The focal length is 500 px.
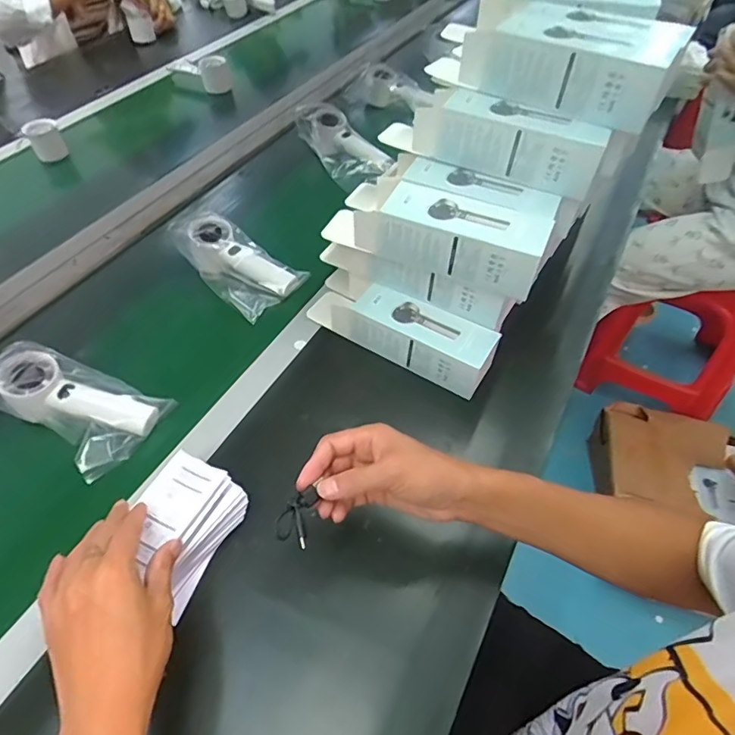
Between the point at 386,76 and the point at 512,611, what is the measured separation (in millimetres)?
990

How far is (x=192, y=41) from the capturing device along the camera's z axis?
200.5cm

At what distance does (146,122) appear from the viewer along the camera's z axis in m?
1.57

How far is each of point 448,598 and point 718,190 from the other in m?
0.99

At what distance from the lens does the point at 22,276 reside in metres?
0.74

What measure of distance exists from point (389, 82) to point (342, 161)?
0.27 m

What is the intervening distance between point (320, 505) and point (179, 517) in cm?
12.5

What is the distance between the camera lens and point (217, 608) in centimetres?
41.4

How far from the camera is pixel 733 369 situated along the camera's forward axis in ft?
4.04

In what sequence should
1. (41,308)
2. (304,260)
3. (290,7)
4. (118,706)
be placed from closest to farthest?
(118,706), (41,308), (304,260), (290,7)

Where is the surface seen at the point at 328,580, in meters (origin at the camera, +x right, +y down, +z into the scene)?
(-0.035, 0.190, 0.447)

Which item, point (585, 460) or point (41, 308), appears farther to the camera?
point (585, 460)

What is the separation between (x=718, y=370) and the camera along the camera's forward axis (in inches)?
48.77

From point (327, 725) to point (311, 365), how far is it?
96.4 cm

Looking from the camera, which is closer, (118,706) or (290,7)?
(118,706)

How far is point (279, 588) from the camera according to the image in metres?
0.43

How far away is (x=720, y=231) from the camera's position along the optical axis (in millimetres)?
983

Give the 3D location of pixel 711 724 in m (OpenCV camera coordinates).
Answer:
(0.155, 0.160, 0.225)

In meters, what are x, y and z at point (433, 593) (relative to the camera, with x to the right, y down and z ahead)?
(0.058, 0.198, 0.439)

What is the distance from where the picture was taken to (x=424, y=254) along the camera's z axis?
513 millimetres

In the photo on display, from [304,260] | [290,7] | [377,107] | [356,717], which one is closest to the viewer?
[356,717]

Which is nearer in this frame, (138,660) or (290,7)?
(138,660)

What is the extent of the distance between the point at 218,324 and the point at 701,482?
1.18 m
